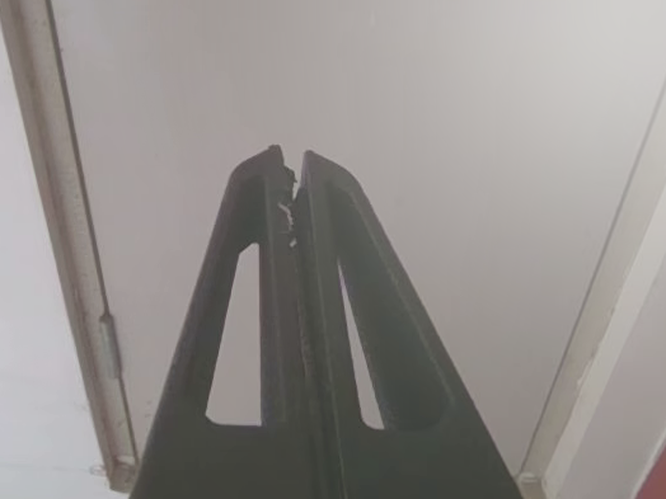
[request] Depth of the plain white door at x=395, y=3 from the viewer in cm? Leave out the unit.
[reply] 64.9
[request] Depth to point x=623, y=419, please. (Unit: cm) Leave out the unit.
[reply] 97.3
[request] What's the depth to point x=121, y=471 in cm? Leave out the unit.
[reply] 107.0
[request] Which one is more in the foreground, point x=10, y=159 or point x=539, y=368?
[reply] point x=10, y=159
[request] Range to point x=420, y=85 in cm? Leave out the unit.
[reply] 70.2
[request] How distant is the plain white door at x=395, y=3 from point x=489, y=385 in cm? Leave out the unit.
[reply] 49.7
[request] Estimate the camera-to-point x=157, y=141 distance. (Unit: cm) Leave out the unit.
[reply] 73.4
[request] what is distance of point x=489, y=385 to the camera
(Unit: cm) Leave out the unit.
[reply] 98.4
